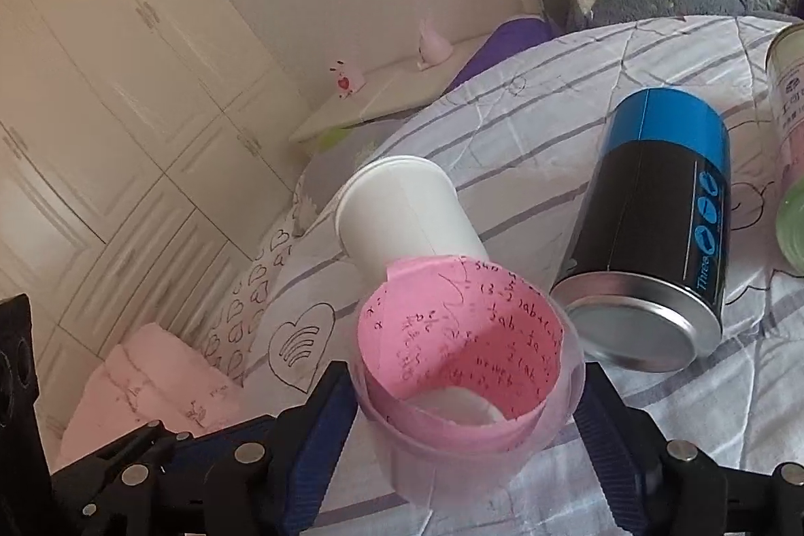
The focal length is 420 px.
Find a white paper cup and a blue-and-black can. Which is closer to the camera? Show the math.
White paper cup: at (400, 207), depth ≈ 19.8 cm
Blue-and-black can: at (641, 275), depth ≈ 11.8 cm
Comparison: 11.8 < 19.8
Answer: blue-and-black can
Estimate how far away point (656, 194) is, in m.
0.135
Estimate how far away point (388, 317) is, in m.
0.128
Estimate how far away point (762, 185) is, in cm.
17.8
